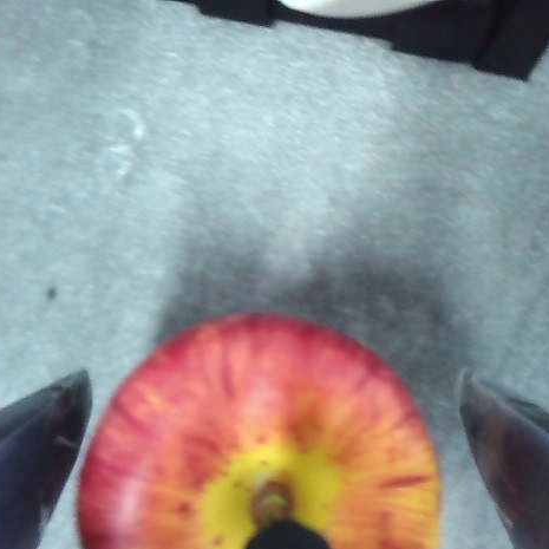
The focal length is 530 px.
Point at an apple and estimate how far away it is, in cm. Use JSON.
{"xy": [262, 419], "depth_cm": 8.9}
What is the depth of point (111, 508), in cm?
8.8
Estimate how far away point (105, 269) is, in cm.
16.3
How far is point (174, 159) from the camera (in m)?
0.17
